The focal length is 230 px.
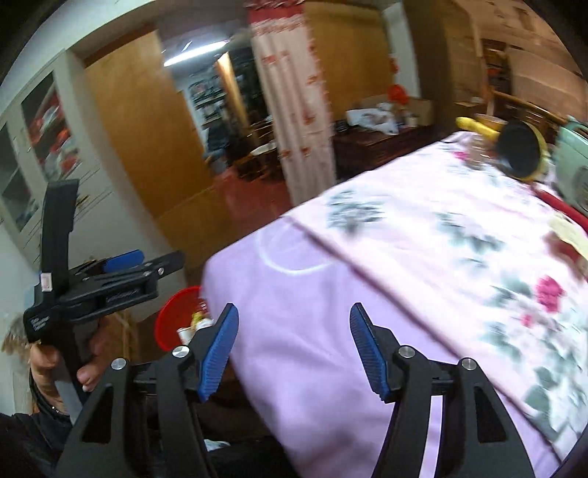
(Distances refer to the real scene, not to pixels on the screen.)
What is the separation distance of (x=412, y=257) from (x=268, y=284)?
0.617ft

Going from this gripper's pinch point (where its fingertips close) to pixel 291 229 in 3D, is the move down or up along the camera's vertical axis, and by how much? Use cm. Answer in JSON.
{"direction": "up", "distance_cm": 6.9}

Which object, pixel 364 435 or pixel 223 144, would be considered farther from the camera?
pixel 223 144

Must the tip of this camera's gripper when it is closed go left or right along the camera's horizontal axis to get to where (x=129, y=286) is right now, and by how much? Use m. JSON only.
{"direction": "left", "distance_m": 0.118}

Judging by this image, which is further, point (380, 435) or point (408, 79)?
point (408, 79)

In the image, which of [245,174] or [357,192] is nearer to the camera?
[357,192]

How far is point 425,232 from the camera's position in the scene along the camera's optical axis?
28.0 cm

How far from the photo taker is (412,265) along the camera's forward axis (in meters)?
0.253

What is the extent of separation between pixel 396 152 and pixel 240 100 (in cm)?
270.4

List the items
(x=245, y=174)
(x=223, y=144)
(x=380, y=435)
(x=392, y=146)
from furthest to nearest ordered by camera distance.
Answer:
1. (x=223, y=144)
2. (x=245, y=174)
3. (x=392, y=146)
4. (x=380, y=435)

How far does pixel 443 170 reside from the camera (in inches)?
15.74

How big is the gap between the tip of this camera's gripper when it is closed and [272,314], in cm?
13.7

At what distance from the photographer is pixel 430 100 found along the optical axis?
1.558 m

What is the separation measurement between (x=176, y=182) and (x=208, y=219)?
0.387 metres

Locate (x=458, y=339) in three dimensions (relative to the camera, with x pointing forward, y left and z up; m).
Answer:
(0.171, -0.165, -0.090)

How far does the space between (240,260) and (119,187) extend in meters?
1.118

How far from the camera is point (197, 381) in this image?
0.063 metres

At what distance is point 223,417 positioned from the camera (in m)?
0.749

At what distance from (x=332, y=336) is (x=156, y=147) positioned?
154.0cm

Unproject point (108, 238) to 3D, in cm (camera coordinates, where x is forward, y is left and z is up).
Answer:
(92.6, 102.1, 6.7)

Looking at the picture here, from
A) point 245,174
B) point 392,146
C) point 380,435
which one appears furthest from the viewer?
point 245,174

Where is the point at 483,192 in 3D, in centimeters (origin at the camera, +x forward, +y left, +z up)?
(32.1, -37.4, 11.5)

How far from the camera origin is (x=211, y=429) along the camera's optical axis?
2.311 ft

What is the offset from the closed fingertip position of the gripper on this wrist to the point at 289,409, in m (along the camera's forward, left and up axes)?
(0.044, 0.006, -0.111)

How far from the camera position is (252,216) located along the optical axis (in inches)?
87.98

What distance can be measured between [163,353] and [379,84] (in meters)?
2.853

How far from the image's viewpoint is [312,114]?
62.29 inches
